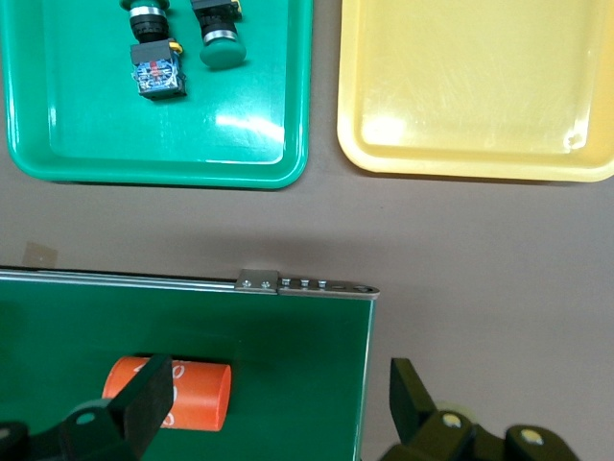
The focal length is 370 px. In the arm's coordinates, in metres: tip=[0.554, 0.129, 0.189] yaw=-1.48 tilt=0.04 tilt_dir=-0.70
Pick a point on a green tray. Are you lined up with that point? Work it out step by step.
Green tray: at (82, 127)
Going straight down, the gripper lands at: (289, 294)
Gap right in the picture ≈ -0.186 m
Gap up in the picture ≈ 0.141 m
Picture right, in the arm's axes = (cos(yaw), sin(yaw)) = (cos(-1.48), sin(-1.48)) = (0.091, -0.996)
Picture up, in the arm's axes = (-sin(yaw), cos(yaw)) = (0.996, 0.091)
Move = gap right × picture right + gap up × picture up = -0.186 × (0.091, -0.996) + 0.141 × (0.996, 0.091) = (0.124, 0.198) m
Goal = tip + move = (0.554, 0.129) + (0.124, 0.198) = (0.678, 0.327) m
Length of the move = √(0.124² + 0.198²) = 0.234 m
Lined up (within 0.02 m)? 0.234 ≥ 0.02, so no
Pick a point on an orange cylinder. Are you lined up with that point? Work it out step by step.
Orange cylinder: at (201, 384)
Going straight down, the gripper lands at: (289, 294)
Gap right in the picture ≈ -0.065 m
Gap up in the picture ≈ -0.062 m
Picture right, in the arm's axes = (cos(yaw), sin(yaw)) = (cos(-1.48), sin(-1.48)) = (0.091, -0.996)
Picture up, in the arm's axes = (-sin(yaw), cos(yaw)) = (0.996, 0.091)
Move = gap right × picture right + gap up × picture up = -0.065 × (0.091, -0.996) + (-0.062) × (0.996, 0.091) = (-0.068, 0.059) m
Goal = tip + move = (0.554, 0.129) + (-0.068, 0.059) = (0.486, 0.188) m
Length of the move = √((-0.068)² + 0.059²) = 0.090 m
Lined up (within 0.02 m)? 0.090 ≥ 0.02, so no
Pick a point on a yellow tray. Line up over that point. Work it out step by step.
Yellow tray: at (481, 88)
Going straight down, the gripper lands at: (289, 294)
Gap right in the picture ≈ 0.178 m
Gap up in the picture ≈ 0.173 m
Picture right, in the arm's axes = (cos(yaw), sin(yaw)) = (cos(-1.48), sin(-1.48)) = (0.091, -0.996)
Picture up, in the arm's axes = (-sin(yaw), cos(yaw)) = (0.996, 0.091)
Move = gap right × picture right + gap up × picture up = 0.178 × (0.091, -0.996) + 0.173 × (0.996, 0.091) = (0.189, -0.162) m
Goal = tip + move = (0.554, 0.129) + (0.189, -0.162) = (0.743, -0.033) m
Length of the move = √(0.189² + (-0.162)²) = 0.249 m
Lined up before moving (within 0.02 m)? 0.249 ≥ 0.02, so no
